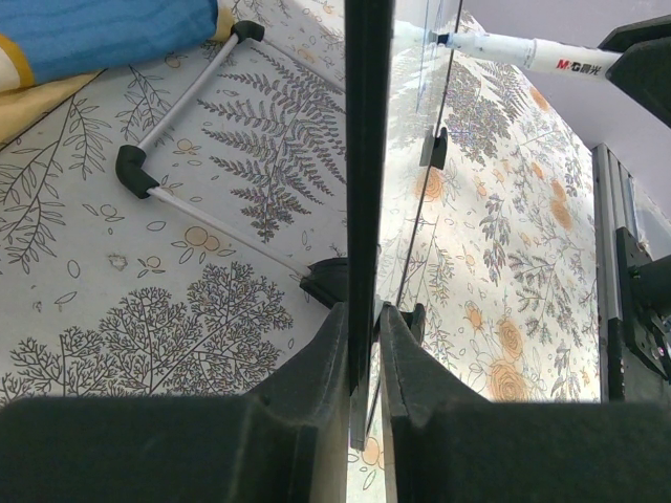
The z-distance from the camera to the spot at pixel [163, 243] is 207 millimetres.
The z-distance from the camera to the spot at pixel [544, 212] is 454 millimetres.
The z-distance from the camera to the spot at pixel [339, 281] is 241 millimetres.
The z-distance from the camera to the spot at pixel [541, 186] is 479 millimetres.
The z-distance from the camera to the spot at pixel [567, 20] is 602 millimetres.
